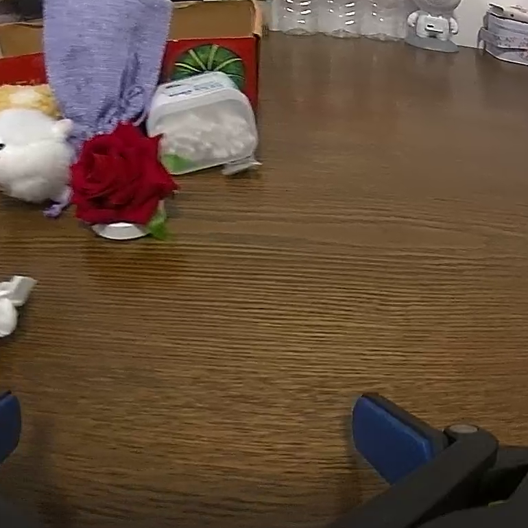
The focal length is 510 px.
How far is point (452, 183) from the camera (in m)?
0.302
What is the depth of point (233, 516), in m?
0.145
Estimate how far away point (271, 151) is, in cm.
34.8
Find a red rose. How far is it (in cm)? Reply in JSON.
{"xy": [120, 181], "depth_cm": 25.2}
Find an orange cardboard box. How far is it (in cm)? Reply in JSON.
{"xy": [200, 42], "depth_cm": 35.2}
